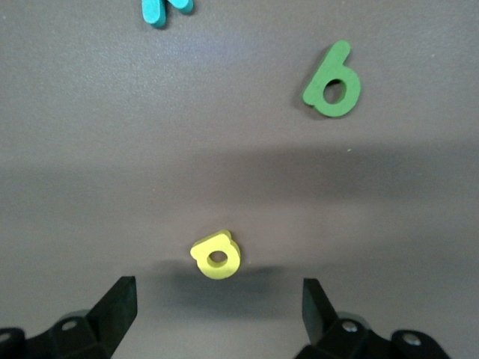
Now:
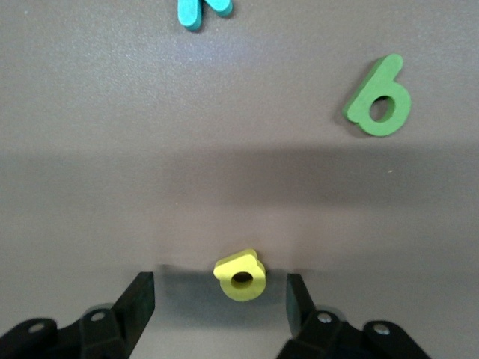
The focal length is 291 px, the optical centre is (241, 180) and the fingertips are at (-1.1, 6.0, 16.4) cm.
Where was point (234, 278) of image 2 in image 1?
[210, 257]
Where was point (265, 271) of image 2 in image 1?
[239, 250]
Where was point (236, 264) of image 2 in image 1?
[210, 244]
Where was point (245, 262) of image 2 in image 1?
[219, 242]
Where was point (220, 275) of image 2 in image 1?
[196, 255]
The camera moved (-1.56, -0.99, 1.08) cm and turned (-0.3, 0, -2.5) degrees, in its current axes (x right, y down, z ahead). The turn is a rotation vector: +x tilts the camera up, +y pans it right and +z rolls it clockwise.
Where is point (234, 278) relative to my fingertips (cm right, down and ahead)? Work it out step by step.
In image 1: (210, 257)
Lens distortion: small
Without the rotation = (210, 257) rotated by (0.3, 0, 2.5) degrees = (207, 254)
Parallax in x = 207 - 234 = -27 px
Pixels from centre = 207 - 241 = -34 px
Depth = (focal length * move right - pixels from centre * move ahead) / parallax = (291 * (-1.56) - (-34) * 1.08) / (-27) = (-453.96 - (-36.72)) / (-27) = -417.24 / (-27) = 15.5 cm
Right of the camera = (x - centre x) * depth / focal length = (234 - 241) * 15.5 / 291 = -0.4 cm
Down from the camera = (y - centre y) * depth / focal length = (278 - 180) * 15.5 / 291 = 5.2 cm
From the fingertips = (right, down, depth) - fingertips = (-0.4, 5.2, 15.5) - (-1.1, 6.0, 16.4) = (0.7, -0.8, -0.9) cm
Would the fingertips close on that exact spot? yes
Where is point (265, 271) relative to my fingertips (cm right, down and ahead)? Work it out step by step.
In image 1: (239, 250)
Lens distortion: small
Without the rotation = (239, 250) rotated by (0.3, 0, 2.5) degrees = (236, 248)
Parallax in x = 236 - 265 = -29 px
Pixels from centre = 236 - 241 = -5 px
Depth = (focal length * move right - pixels from centre * move ahead) / parallax = (291 * (-1.56) - (-5) * 1.08) / (-29) = (-453.96 - (-5.4)) / (-29) = -448.56 / (-29) = 15.5 cm
Right of the camera = (x - centre x) * depth / focal length = (265 - 241) * 15.5 / 291 = 1.3 cm
Down from the camera = (y - centre y) * depth / focal length = (271 - 180) * 15.5 / 291 = 4.8 cm
From the fingertips = (right, down, depth) - fingertips = (1.3, 4.8, 15.5) - (-1.1, 6.0, 16.4) = (2.4, -1.2, -0.9) cm
Would the fingertips close on that exact spot? maybe
